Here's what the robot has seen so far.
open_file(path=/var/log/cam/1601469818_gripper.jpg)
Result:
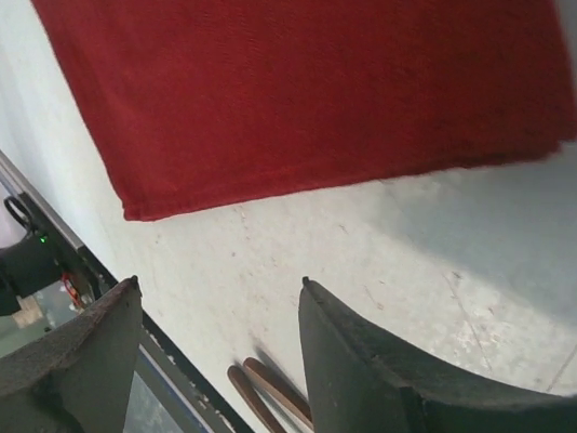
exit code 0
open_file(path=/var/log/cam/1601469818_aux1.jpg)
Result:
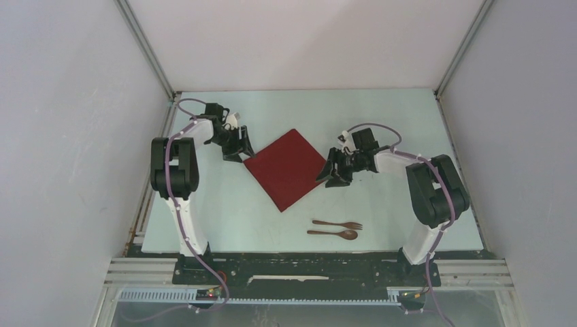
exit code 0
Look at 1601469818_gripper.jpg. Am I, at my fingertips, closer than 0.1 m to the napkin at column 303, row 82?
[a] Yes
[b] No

[a]

